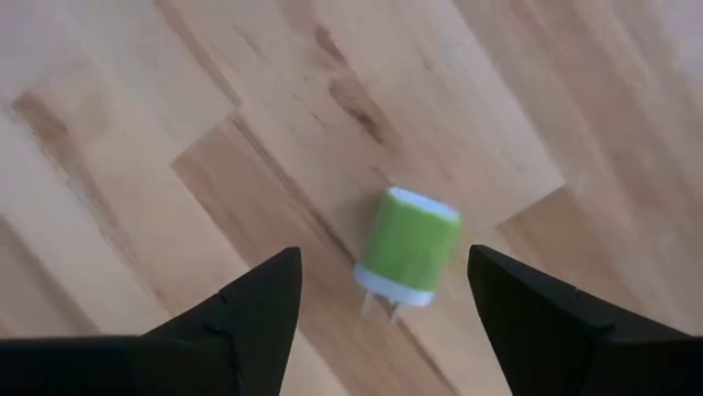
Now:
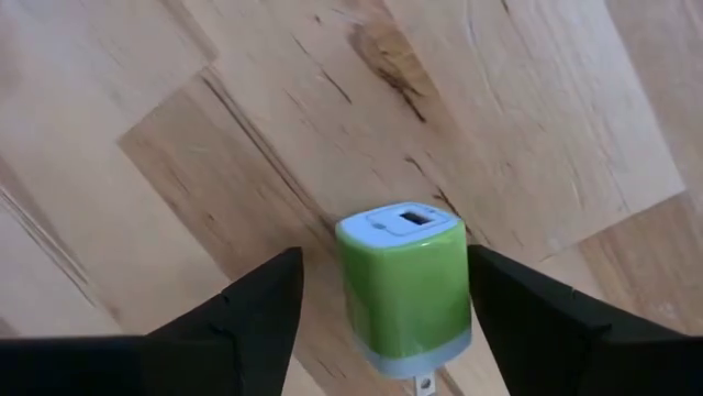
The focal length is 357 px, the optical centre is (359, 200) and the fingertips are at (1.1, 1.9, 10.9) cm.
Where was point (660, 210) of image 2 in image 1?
[551, 199]
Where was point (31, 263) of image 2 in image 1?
[101, 258]
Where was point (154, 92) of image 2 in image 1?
[198, 129]
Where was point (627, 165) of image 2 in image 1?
[525, 168]
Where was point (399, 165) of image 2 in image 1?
[366, 173]
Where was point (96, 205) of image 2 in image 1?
[152, 211]
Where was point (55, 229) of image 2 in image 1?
[122, 231]
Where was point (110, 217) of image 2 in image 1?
[161, 220]
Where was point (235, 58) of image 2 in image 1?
[253, 104]
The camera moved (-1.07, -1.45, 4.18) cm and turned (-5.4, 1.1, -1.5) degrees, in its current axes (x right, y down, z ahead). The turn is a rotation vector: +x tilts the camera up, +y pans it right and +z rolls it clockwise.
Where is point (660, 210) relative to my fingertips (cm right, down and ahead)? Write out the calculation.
Match in image 1: (551, 199)
Lens distortion: small
Without the rotation = (551, 199) rotated by (5.4, -1.1, 1.5) degrees = (543, 170)
Disparity in x = 543 - 660 = -117 px
Pixels from centre = 543 - 359 = 184 px
Depth = (focal length × move right - pixels from centre × move ahead) / disparity = (357 × (-1.07) - 184 × 4.18) / (-117) = (-381.99 - 769.12) / (-117) = -1151.11 / (-117) = 9.8 cm
Right of the camera = (x - centre x) × depth / focal length = (660 - 359) × 9.8 / 357 = 8.3 cm
Down from the camera = (y - centre y) × depth / focal length = (210 - 200) × 9.8 / 357 = 0.3 cm
Offset = (right, down, depth) - fingertips = (8.3, 0.3, 9.8) - (1.1, 1.9, 10.9) = (7.2, -1.6, -1.1) cm
Between the fingers? no
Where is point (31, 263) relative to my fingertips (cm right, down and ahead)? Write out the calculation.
Match in image 1: (101, 258)
Lens distortion: small
Without the rotation = (101, 258) rotated by (5.4, -1.1, 1.5) degrees = (92, 218)
Disparity in x = 92 - 31 = 61 px
Pixels from centre = 92 - 359 = -267 px
Depth = (focal length × move right - pixels from centre × move ahead) / disparity = (357 × (-1.07) - (-267) × 4.18) / 61 = (-381.99 - (-1116.06)) / 61 = 734.07 / 61 = 12.0 cm
Right of the camera ≈ -11.2 cm
Down from the camera ≈ 2.2 cm
Offset = (right, down, depth) - fingertips = (-11.2, 2.2, 12.0) - (1.1, 1.9, 10.9) = (-12.3, 0.3, 1.1) cm
Between the fingers? no
